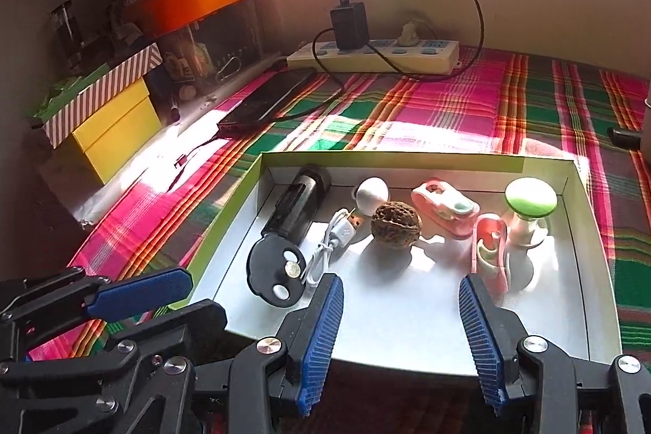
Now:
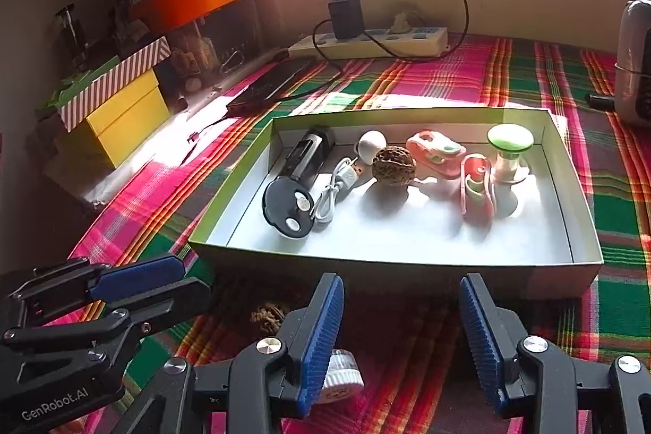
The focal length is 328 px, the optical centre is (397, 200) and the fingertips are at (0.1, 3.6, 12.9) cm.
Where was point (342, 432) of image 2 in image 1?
out of view
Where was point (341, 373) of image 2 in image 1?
out of view
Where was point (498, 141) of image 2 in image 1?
[517, 201]
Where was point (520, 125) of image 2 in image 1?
[542, 179]
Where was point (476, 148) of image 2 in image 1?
[489, 200]
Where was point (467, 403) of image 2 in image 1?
out of view
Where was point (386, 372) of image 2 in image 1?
out of view
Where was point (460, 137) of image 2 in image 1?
[472, 185]
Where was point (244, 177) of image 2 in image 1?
[232, 220]
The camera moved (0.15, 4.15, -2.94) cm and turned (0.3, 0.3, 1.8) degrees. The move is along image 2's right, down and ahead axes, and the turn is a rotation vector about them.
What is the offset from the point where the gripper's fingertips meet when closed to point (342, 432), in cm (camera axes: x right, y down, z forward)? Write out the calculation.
In image 1: out of view, so can't triangulate
Depth by eye: about 12.9 cm
Right of the camera: about -2.7 cm
Down from the camera: about 11.3 cm
From the fingertips = (right, down, depth) - fingertips = (-2.7, 11.3, 12.9) - (0.1, 3.6, 12.9) = (-2.8, 7.7, 0.0) cm
Between the fingers? no
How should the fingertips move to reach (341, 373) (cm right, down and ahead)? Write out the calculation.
In image 1: out of view, so can't triangulate
Depth by eye: about 12.9 cm
Right of the camera: about -2.5 cm
Down from the camera: about 7.6 cm
From the fingertips = (right, down, depth) - fingertips = (-2.5, 7.6, 12.9) - (0.1, 3.6, 12.9) = (-2.6, 4.0, 0.0) cm
Between the fingers? no
